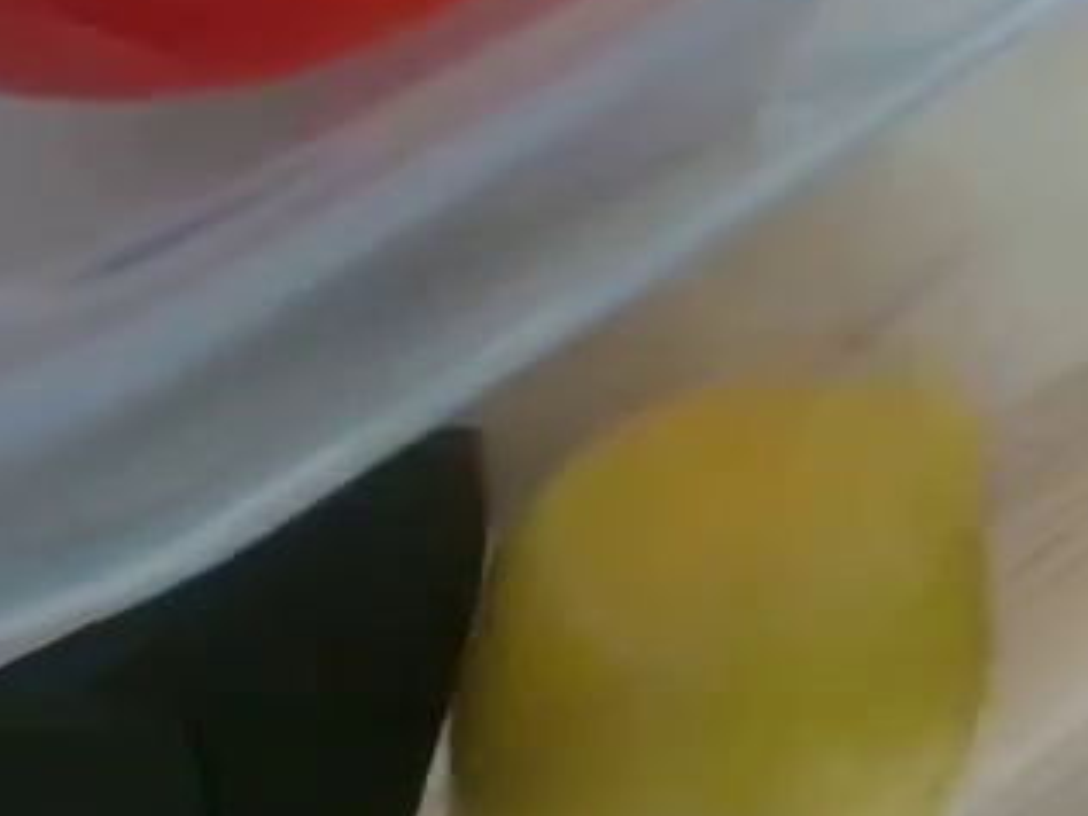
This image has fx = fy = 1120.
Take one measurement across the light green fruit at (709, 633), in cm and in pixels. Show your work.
Real size ≈ 4.8 cm
Endpoints: (480, 633), (986, 633)
Apparent size = 986 - 480 = 506 px
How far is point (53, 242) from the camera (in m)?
0.094
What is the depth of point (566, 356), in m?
0.110
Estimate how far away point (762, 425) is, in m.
0.106
